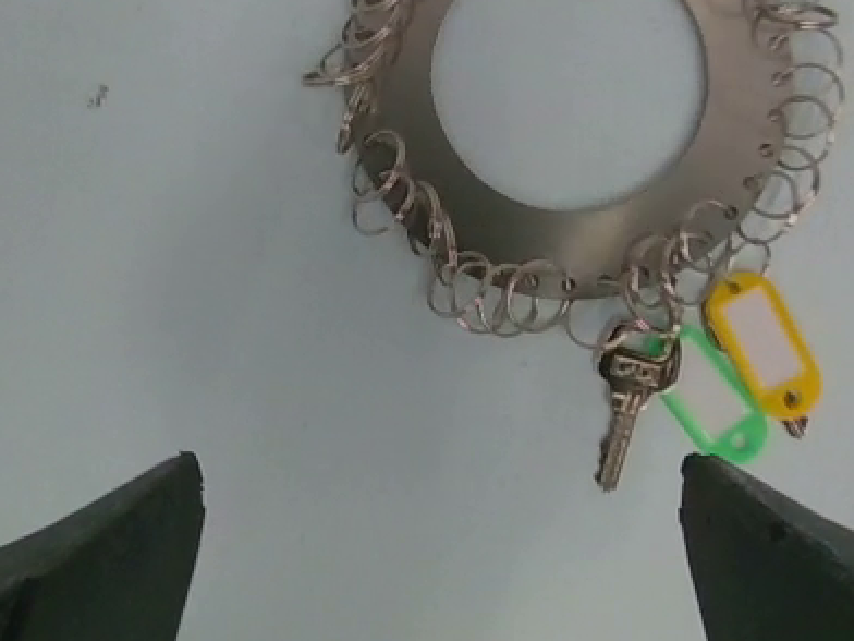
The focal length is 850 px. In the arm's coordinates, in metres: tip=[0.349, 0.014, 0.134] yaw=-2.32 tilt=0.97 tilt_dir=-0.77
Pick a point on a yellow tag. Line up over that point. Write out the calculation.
Yellow tag: at (765, 347)
Where the gripper would land: (432, 463)
Offset right in the picture ≈ 0.107 m
Offset up in the picture ≈ 0.036 m
Picture right, in the arm's axes = (cos(yaw), sin(yaw)) = (cos(-2.32), sin(-2.32)) = (-0.681, -0.732)
Picture up, in the arm's axes = (-sin(yaw), cos(yaw)) = (0.732, -0.681)
Move = offset right × picture right + offset up × picture up = 0.107 × (-0.681, -0.732) + 0.036 × (0.732, -0.681) = (-0.047, -0.103) m
Goal = tip + move = (0.349, 0.014) + (-0.047, -0.103) = (0.302, -0.089) m
Length of the move = √((-0.047)² + (-0.103)²) = 0.113 m
Already lined up (within 0.02 m)? 0.113 ≥ 0.02, so no
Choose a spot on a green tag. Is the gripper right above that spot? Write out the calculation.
Green tag: at (702, 417)
Where the gripper would land: (432, 463)
Offset right in the picture ≈ 0.085 m
Offset up in the picture ≈ 0.014 m
Picture right, in the arm's axes = (cos(yaw), sin(yaw)) = (cos(-2.32), sin(-2.32)) = (-0.681, -0.732)
Picture up, in the arm's axes = (-sin(yaw), cos(yaw)) = (0.732, -0.681)
Move = offset right × picture right + offset up × picture up = 0.085 × (-0.681, -0.732) + 0.014 × (0.732, -0.681) = (-0.048, -0.072) m
Goal = tip + move = (0.349, 0.014) + (-0.048, -0.072) = (0.301, -0.058) m
Length of the move = √((-0.048)² + (-0.072)²) = 0.087 m
Lined up (within 0.02 m)? 0.087 ≥ 0.02, so no
